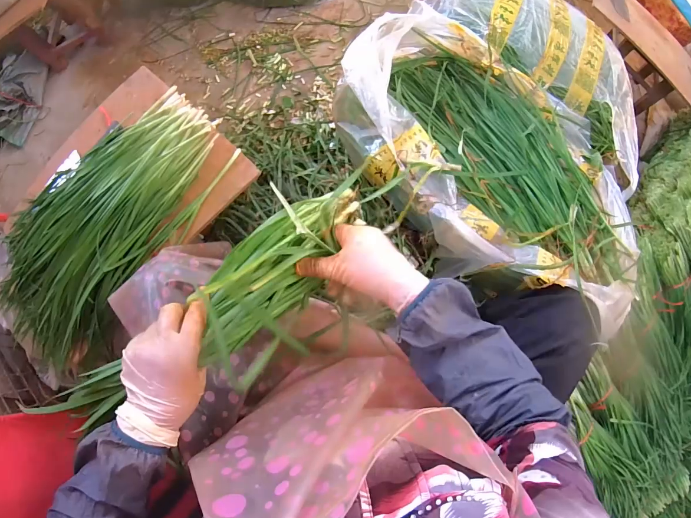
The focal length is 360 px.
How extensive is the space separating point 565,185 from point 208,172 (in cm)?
57.1

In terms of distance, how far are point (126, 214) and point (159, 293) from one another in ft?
0.51

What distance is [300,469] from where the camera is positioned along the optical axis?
20.6 cm

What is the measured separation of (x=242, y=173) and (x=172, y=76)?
1.935 ft

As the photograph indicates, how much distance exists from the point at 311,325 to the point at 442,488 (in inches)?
10.83

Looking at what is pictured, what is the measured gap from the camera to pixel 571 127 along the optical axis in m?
0.56

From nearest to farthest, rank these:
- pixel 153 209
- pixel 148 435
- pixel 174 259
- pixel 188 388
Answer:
1. pixel 148 435
2. pixel 188 388
3. pixel 174 259
4. pixel 153 209

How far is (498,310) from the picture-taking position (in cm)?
48.7

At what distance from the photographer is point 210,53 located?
84.2cm

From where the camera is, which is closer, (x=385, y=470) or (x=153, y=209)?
(x=385, y=470)

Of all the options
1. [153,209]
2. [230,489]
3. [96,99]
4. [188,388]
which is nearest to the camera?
[230,489]

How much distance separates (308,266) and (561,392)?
361mm

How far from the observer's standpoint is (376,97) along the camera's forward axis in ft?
1.59

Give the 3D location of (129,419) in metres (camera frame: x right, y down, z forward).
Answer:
(-0.182, 0.137, 0.247)

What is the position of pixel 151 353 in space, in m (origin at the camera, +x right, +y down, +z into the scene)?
(-0.161, 0.078, 0.265)

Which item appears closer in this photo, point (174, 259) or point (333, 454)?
point (333, 454)

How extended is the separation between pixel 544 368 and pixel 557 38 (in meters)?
0.75

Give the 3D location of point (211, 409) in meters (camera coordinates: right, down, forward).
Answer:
(-0.148, 0.169, 0.362)

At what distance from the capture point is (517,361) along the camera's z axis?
0.995 ft

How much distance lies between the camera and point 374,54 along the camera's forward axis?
473 mm

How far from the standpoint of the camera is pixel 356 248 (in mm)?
356

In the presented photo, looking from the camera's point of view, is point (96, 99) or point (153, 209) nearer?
point (153, 209)

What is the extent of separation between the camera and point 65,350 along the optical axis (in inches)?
18.32
